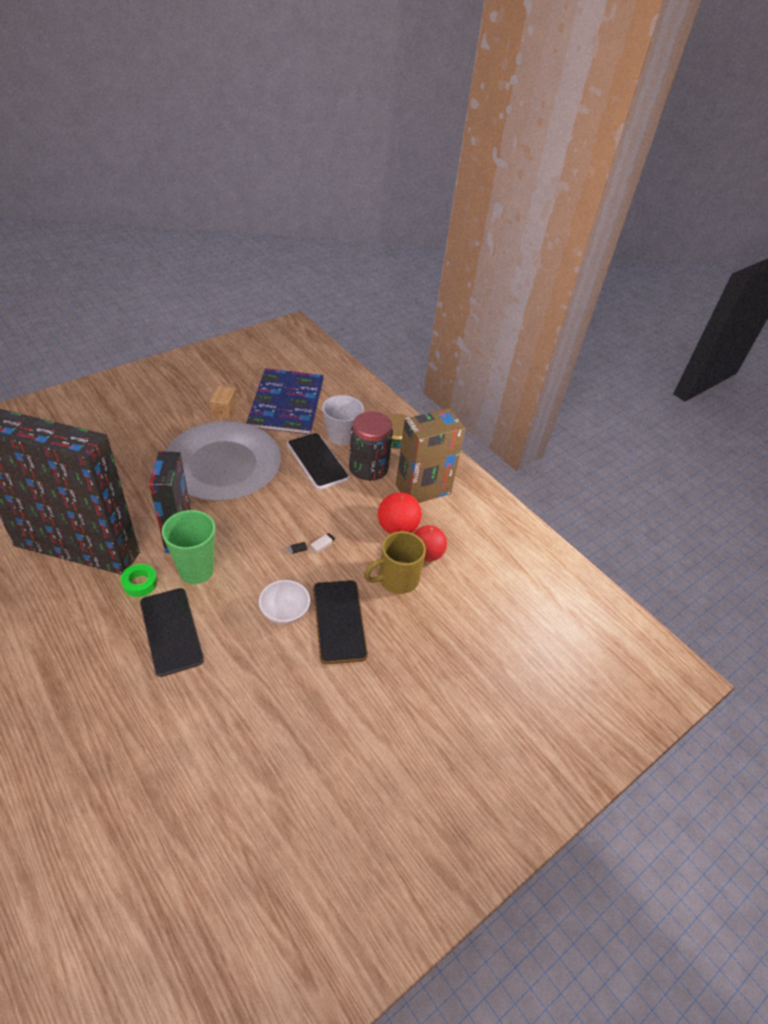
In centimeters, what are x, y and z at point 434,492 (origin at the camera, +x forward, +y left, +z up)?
(134.9, -10.0, 3.9)

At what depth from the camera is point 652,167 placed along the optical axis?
132.74 inches

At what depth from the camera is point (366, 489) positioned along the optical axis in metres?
1.367

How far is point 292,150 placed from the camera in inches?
128.61

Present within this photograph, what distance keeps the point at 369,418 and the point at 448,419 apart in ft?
0.530

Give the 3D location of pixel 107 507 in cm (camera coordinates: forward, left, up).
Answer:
(106.1, 43.1, 0.7)

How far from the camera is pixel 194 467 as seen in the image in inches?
53.64

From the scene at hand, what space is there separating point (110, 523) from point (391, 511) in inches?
18.71

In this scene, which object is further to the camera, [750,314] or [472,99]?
[750,314]

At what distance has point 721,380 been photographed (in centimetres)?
296.1

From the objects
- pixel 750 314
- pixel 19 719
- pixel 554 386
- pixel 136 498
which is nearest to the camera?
pixel 19 719

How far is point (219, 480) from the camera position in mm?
1344

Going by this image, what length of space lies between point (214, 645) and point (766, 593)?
6.068ft

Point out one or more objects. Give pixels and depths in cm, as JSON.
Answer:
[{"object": "plug", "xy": [322, 543], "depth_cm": 124.5}]

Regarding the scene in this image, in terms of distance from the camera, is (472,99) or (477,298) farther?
(477,298)

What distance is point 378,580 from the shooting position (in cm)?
118.7

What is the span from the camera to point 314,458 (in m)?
1.404

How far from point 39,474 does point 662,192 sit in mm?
3484
